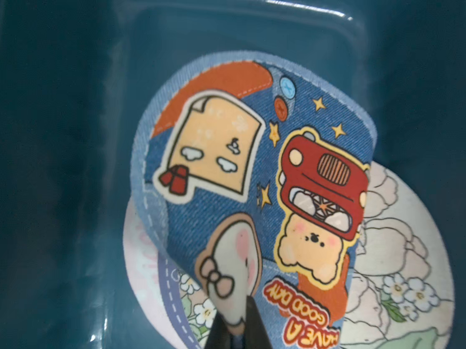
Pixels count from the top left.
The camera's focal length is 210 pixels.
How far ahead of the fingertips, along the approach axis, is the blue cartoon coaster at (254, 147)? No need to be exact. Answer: About 4 centimeters
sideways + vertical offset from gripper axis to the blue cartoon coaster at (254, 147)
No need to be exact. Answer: Right: 1 centimeter, up: 6 centimeters
